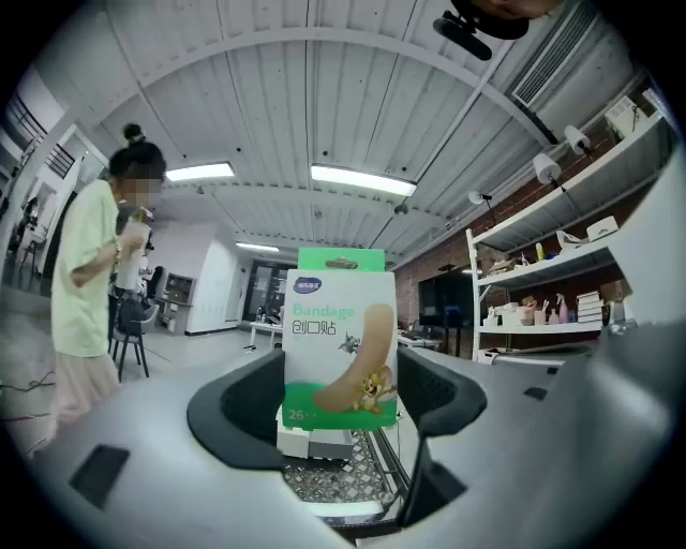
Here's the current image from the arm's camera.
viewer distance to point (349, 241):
4.0 m
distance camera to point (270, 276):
4.7 m
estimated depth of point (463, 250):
2.1 m
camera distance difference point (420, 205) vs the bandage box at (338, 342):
2.3 m
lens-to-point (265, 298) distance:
4.5 m
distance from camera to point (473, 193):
1.2 m
